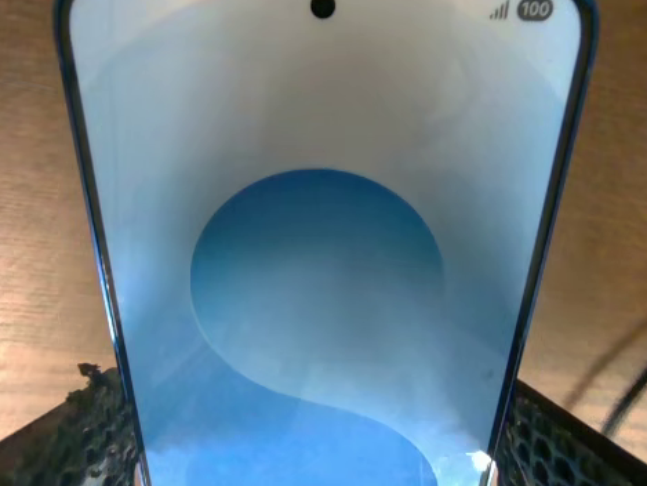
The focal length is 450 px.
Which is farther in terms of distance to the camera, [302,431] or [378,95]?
[302,431]

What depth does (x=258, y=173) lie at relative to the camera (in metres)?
0.068

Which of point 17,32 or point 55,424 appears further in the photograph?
point 17,32

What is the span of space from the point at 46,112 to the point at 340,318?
106 millimetres

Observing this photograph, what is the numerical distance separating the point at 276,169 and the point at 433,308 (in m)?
0.036

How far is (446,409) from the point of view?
85 mm

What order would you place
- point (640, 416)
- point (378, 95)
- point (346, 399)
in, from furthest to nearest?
point (640, 416)
point (346, 399)
point (378, 95)

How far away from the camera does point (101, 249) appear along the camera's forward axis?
74 mm

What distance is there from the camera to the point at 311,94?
0.064 m

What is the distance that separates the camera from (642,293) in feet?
0.537

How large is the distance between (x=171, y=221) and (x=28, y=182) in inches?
3.54

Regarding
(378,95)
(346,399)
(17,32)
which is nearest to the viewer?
(378,95)

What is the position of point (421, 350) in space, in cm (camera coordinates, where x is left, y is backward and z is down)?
(-1.8, -8.0, 1.9)

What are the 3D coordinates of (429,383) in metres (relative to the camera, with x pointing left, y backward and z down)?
(-0.020, -0.083, 0.026)

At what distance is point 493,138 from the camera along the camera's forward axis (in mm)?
66

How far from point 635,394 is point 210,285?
0.633ft

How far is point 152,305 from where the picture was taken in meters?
0.077

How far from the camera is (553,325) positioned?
16.7 cm

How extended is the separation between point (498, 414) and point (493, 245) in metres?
0.036

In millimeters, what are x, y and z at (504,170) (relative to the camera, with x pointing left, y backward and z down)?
(-27, -67, -11)

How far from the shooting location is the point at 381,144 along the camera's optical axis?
6.6 cm

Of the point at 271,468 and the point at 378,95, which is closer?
the point at 378,95

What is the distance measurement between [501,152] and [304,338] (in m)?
0.045
